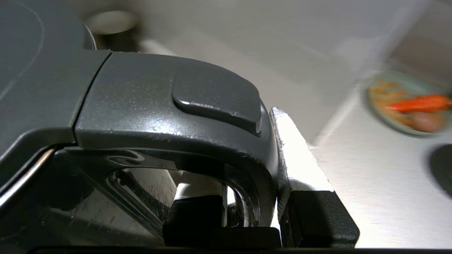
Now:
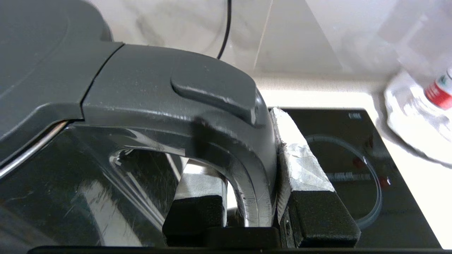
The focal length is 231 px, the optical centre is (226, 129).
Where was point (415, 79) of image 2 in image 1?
out of view
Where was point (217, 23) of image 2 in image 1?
[345, 32]
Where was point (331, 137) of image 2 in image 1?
[436, 160]
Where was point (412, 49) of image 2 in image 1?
out of view
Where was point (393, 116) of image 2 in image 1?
out of view
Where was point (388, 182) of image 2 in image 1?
out of view
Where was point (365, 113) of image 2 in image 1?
out of view
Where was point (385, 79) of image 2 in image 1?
out of view
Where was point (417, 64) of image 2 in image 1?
out of view
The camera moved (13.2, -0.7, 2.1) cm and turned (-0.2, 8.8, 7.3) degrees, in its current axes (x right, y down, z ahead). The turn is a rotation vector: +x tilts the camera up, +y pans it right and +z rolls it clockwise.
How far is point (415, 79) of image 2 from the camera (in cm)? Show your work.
Same point in image 1: out of view, so can't triangulate
Estimated depth ≈ 55.9 cm
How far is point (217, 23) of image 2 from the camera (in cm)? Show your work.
Same point in image 1: (345, 32)
Lens distortion: small
Corrected for the turn = (345, 32) rotated by (0.2, -8.8, -7.3) degrees = (291, 25)
Shift in x = 291 − 217 = 74 px
Pixels from centre = 291 − 226 = 65 px
Depth = (focal length × move right − pixels from centre × move ahead) / shift = (231 × 13.2 − 65 × 2.1) / 74 = (3049.2 − 136.5) / 74 = 2912.7 / 74 = 39.4 cm
